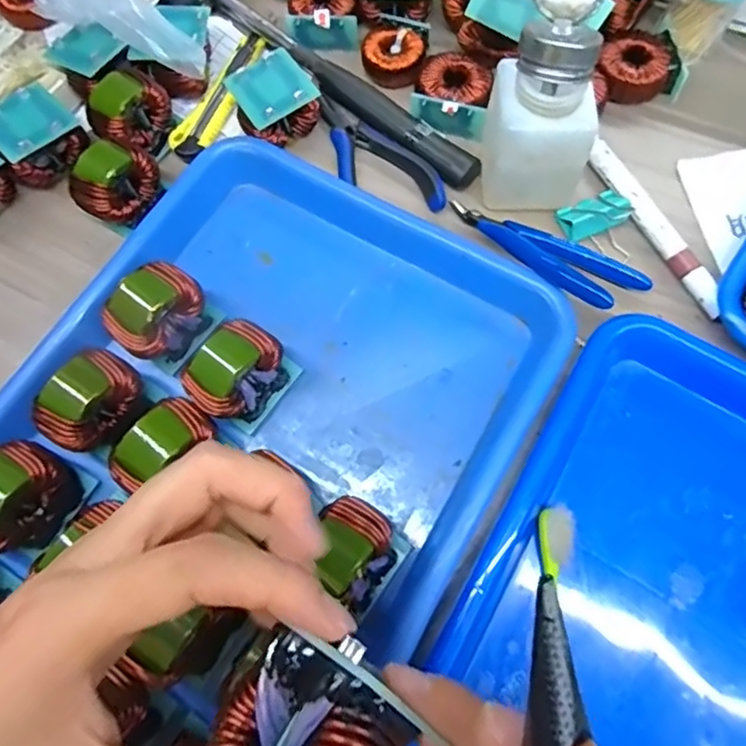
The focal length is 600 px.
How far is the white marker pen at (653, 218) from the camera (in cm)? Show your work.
Opposite edges: (592, 147), (718, 311)
Actual size across the view ≈ 12.6 cm
Size in pixels = √((718 − 592)² + (311 − 147)²) = 207 px
Distance from the camera = focal length × actual size / size in pixels = 600 × 12.6 / 207 = 36.5 cm
